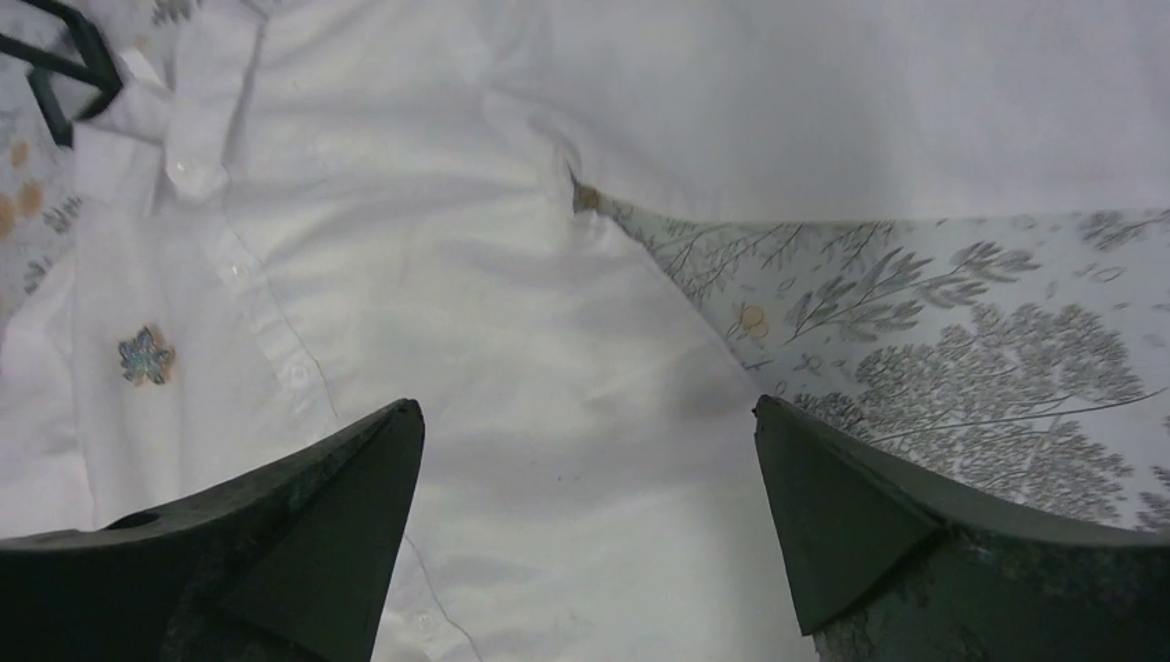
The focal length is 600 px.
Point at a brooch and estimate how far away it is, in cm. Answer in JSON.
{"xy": [148, 359], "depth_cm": 41.5}
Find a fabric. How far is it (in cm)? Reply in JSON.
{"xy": [388, 269], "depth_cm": 34.0}
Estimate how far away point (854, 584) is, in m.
0.094
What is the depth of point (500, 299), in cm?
32.4
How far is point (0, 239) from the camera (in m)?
0.474
